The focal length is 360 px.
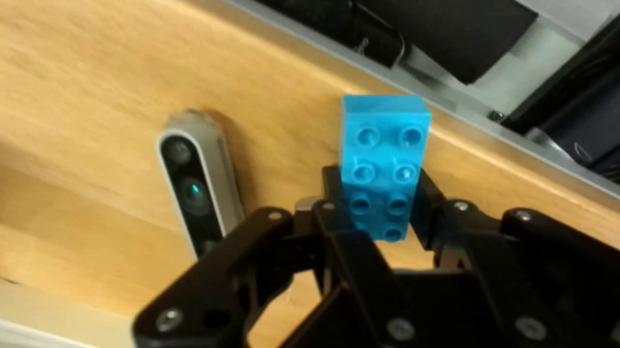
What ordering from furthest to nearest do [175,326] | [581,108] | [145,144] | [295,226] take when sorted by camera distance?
[581,108] → [145,144] → [295,226] → [175,326]

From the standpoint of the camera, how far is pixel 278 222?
0.114 m

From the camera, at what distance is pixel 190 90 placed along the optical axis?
152mm

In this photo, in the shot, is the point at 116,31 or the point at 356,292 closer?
the point at 356,292

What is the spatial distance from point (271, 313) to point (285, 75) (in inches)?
7.33

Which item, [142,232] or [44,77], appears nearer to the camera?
[44,77]

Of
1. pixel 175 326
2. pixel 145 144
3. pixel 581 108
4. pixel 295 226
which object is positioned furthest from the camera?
pixel 581 108

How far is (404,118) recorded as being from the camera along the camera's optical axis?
0.438 ft

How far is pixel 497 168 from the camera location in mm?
161

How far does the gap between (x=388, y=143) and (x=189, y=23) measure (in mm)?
90

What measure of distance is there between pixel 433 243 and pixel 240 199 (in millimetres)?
96

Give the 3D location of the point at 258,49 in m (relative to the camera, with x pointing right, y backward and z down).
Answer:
(-0.021, -0.141, -0.050)

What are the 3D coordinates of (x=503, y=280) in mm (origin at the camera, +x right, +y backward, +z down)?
(44, -82, 24)

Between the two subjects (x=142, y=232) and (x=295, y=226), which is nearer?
(x=295, y=226)

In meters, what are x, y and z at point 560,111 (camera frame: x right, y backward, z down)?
(0.187, -0.268, -0.048)

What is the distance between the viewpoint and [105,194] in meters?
0.196

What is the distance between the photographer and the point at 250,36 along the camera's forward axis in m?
0.139

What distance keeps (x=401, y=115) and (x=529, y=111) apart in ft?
0.677

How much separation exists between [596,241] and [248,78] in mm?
133

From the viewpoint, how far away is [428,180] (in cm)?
15.4

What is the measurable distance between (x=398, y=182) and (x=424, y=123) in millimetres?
26

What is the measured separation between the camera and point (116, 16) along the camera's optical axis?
5.44 inches

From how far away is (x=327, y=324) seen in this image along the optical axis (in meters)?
0.078
